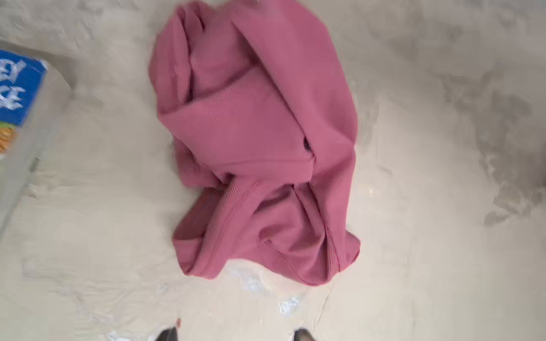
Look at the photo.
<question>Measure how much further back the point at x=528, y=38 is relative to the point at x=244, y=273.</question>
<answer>Approximately 7.7 inches.</answer>
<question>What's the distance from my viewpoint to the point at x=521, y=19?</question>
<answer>Approximately 17.6 inches.</answer>
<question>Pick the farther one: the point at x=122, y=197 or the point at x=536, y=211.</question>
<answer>The point at x=536, y=211.</answer>
